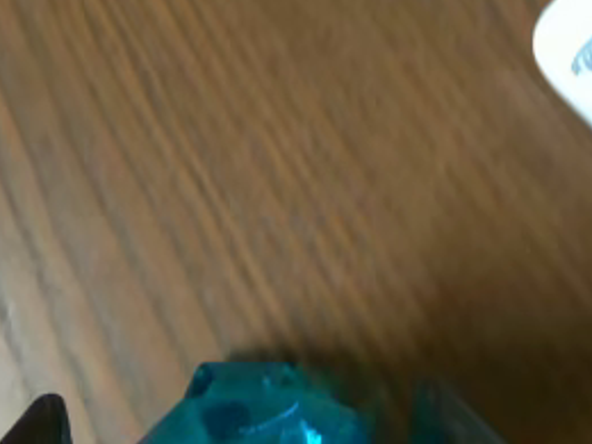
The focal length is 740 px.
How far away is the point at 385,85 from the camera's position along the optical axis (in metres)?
0.22

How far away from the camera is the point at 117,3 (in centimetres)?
21.9

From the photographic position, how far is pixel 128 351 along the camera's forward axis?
20.3cm

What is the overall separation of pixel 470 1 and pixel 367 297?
0.09 metres

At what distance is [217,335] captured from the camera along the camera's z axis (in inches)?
8.06

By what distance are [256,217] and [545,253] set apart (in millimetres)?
81

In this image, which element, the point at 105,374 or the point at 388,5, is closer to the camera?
the point at 105,374

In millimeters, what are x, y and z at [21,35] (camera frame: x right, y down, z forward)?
(-84, -57, 216)

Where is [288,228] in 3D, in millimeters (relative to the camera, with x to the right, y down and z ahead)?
(-3, 2, 210)

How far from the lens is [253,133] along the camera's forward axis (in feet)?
0.70

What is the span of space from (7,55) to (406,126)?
121 mm

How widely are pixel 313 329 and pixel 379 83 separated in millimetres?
74

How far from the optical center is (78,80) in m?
0.21

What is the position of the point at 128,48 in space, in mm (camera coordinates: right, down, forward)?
(-51, -52, 217)

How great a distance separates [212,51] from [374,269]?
0.261 ft

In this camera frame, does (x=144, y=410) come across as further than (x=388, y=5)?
No

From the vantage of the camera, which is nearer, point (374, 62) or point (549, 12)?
point (549, 12)

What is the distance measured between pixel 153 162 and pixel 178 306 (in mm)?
42

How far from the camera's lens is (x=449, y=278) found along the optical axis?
0.21 metres

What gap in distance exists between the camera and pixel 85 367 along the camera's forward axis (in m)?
0.20

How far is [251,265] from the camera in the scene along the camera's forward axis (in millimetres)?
208
